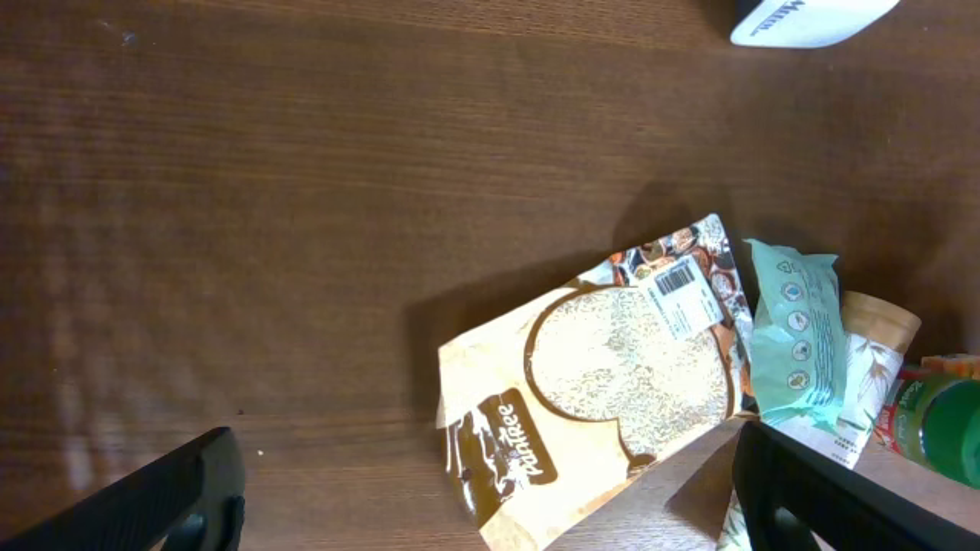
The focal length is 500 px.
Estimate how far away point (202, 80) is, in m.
0.296
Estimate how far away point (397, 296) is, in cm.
32.0
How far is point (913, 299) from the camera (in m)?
0.379
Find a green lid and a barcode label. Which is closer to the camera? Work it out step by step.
Green lid: pixel (951, 429), depth ~ 30.1 cm
Barcode label: pixel (679, 291), depth ~ 33.2 cm
Depths: 30.1 < 33.2
Closer to the camera: green lid
